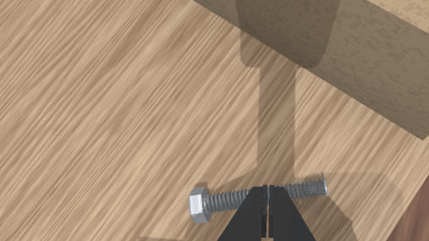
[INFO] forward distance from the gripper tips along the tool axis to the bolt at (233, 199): 0.9 cm.
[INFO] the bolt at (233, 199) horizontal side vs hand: Left.
